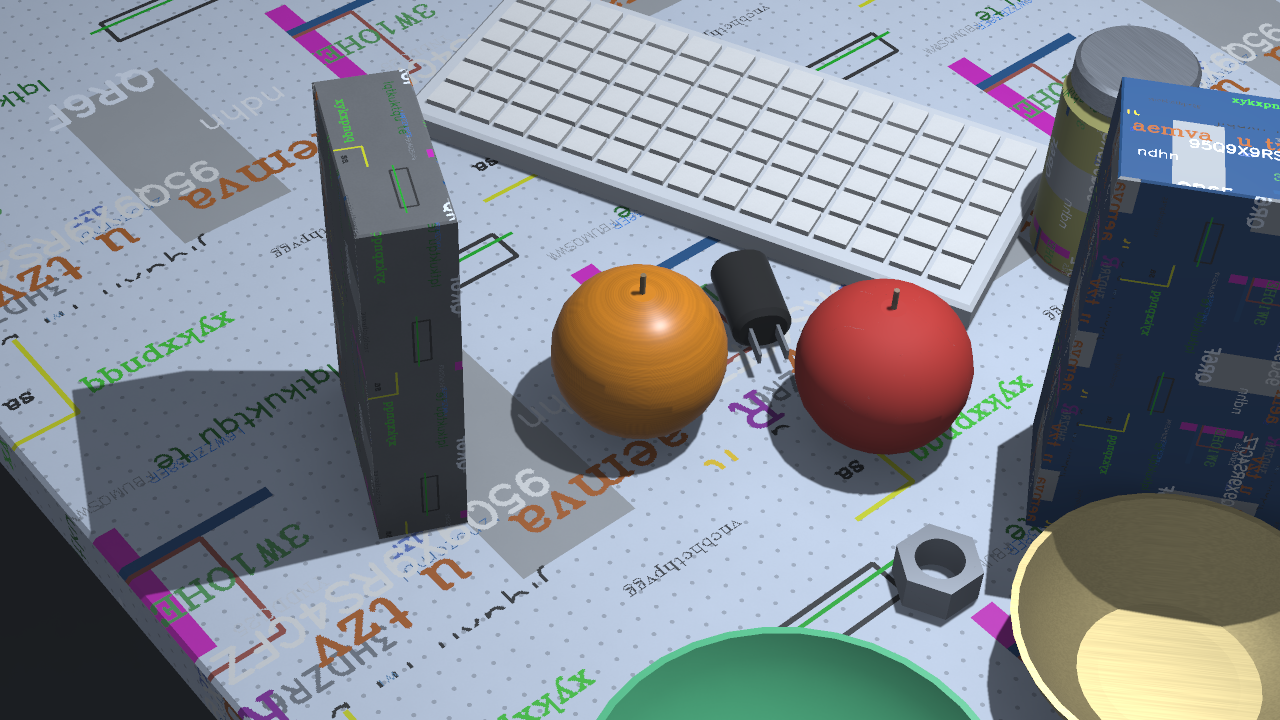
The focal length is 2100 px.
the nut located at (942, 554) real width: 36 mm.
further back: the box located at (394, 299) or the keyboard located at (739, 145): The keyboard.
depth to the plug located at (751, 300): 941 mm.
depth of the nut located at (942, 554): 864 mm.
